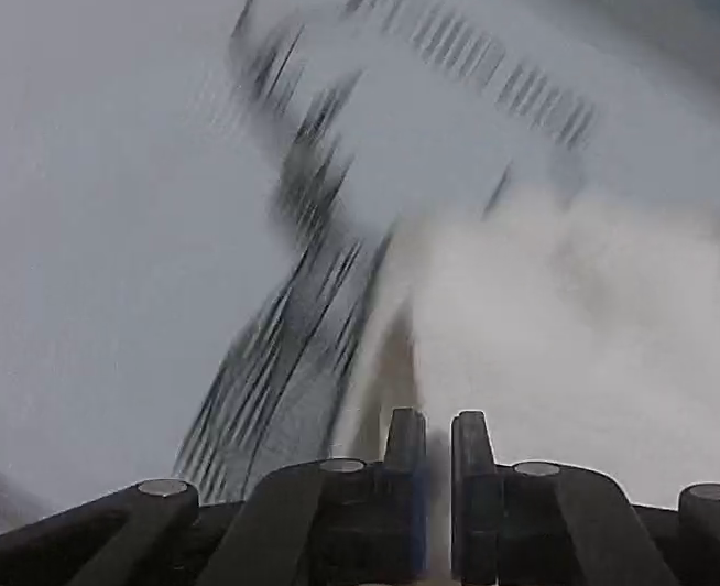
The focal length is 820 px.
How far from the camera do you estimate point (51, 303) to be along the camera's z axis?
0.841 feet

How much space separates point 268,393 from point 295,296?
37mm

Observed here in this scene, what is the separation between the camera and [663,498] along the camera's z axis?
285 mm

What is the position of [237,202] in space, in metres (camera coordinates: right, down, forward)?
(-0.044, -0.032, 0.291)

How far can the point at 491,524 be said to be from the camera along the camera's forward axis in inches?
4.06

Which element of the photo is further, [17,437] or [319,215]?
[319,215]

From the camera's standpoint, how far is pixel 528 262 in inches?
11.10

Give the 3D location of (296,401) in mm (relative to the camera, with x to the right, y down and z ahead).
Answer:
(-21, 35, 267)

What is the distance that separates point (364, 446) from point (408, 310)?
47 millimetres

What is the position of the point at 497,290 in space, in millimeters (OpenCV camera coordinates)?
(46, -1, 277)

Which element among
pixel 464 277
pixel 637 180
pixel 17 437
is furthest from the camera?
pixel 637 180

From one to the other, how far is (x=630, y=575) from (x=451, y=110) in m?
0.281

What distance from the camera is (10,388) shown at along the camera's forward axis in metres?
0.241

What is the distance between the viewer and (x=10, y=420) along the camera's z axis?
0.777 ft

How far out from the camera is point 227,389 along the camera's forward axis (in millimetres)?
262

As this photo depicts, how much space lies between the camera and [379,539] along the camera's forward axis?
10.1 cm

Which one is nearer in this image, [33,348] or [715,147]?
[33,348]

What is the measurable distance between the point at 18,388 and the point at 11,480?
0.029m

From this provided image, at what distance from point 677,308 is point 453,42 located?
0.503 ft

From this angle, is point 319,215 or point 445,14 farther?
point 445,14

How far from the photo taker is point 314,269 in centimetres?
28.9

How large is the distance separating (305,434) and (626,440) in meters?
0.119

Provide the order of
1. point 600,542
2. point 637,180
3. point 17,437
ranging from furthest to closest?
1. point 637,180
2. point 17,437
3. point 600,542
